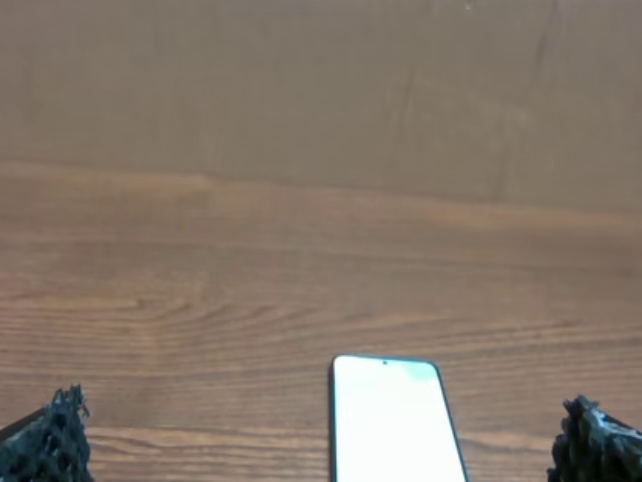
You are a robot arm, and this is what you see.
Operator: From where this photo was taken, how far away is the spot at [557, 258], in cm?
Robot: 53.2 cm
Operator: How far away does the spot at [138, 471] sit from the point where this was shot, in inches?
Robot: 10.4 in
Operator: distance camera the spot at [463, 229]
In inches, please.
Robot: 22.5 in
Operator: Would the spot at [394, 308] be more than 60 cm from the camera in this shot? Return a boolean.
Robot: False
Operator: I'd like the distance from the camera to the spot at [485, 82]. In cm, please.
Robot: 58.8 cm
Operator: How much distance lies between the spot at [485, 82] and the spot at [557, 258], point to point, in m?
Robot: 0.221 m
